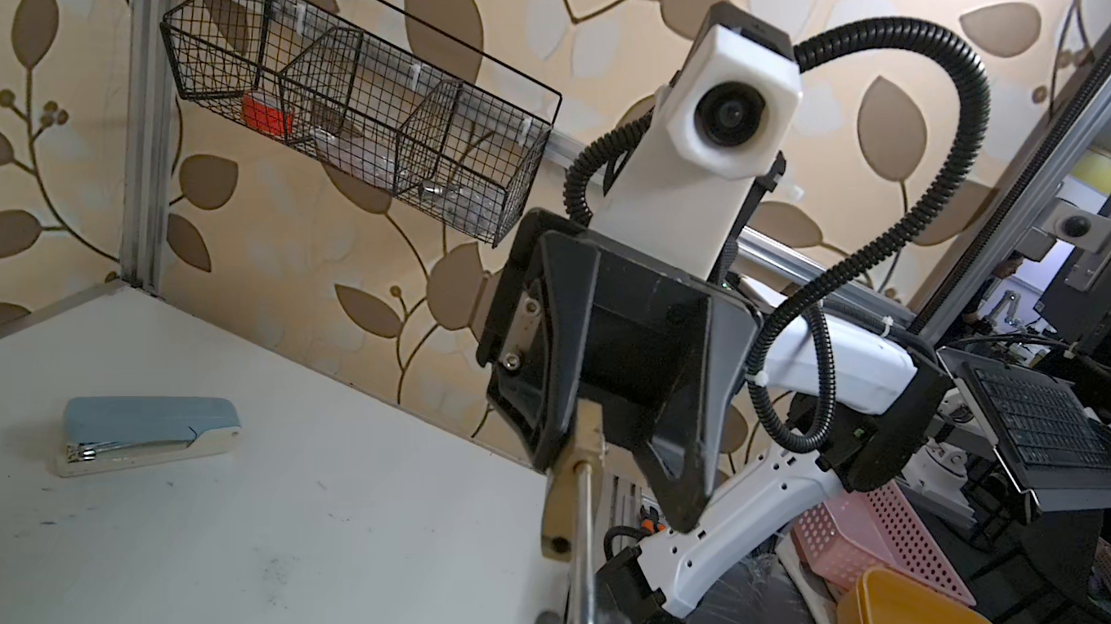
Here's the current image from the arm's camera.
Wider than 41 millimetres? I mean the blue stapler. yes
